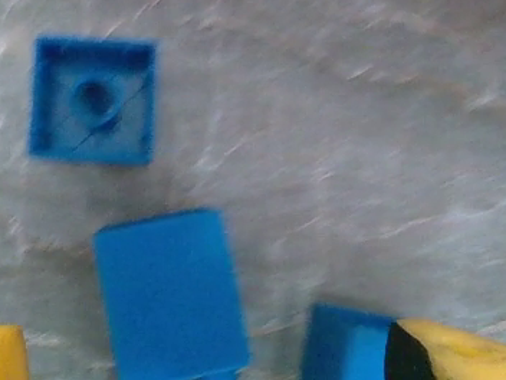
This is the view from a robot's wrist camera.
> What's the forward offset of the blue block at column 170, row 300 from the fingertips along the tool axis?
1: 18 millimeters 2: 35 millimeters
2: 35 millimeters
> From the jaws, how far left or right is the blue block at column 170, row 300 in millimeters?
7 millimeters to the left
